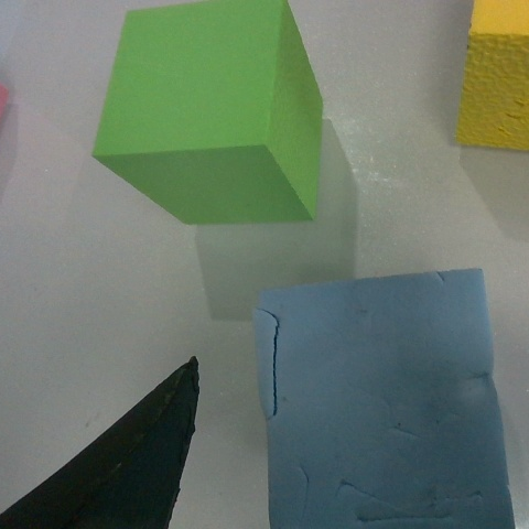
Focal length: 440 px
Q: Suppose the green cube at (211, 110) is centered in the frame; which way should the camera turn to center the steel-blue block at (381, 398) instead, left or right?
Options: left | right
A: right
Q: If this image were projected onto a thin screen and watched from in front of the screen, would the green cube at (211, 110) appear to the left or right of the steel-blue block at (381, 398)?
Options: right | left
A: left
